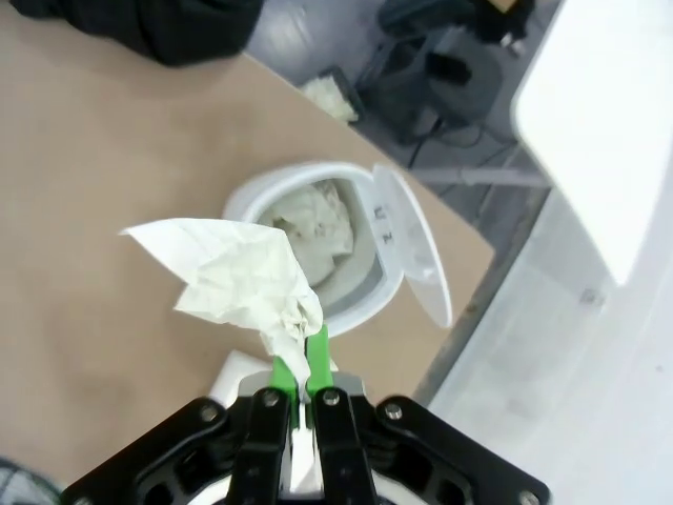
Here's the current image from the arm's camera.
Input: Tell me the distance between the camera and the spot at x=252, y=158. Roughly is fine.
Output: roughly 38 cm
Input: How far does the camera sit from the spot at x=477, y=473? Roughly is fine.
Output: roughly 8 cm
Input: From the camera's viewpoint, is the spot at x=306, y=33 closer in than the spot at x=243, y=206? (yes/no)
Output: no
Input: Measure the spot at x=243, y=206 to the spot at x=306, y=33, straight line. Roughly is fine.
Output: roughly 118 cm
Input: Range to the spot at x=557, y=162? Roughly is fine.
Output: roughly 56 cm
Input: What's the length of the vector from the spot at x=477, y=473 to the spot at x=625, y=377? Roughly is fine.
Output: roughly 140 cm
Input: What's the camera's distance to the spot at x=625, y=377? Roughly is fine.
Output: roughly 102 cm
